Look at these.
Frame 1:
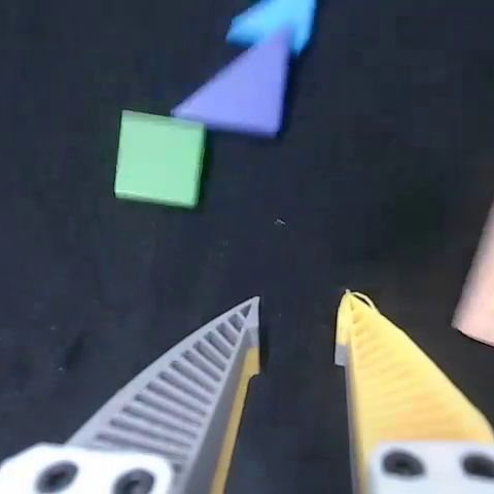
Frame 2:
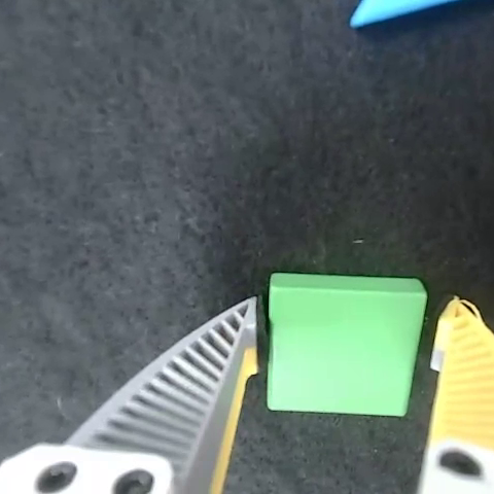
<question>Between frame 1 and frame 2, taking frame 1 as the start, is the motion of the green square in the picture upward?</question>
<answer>no</answer>
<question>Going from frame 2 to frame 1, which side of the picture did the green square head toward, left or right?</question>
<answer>left</answer>
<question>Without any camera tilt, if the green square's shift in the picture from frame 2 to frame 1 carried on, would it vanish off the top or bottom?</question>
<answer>top</answer>
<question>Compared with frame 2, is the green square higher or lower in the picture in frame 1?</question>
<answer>higher</answer>
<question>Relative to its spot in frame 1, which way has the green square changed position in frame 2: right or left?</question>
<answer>right</answer>
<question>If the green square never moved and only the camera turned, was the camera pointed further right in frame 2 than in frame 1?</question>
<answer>no</answer>
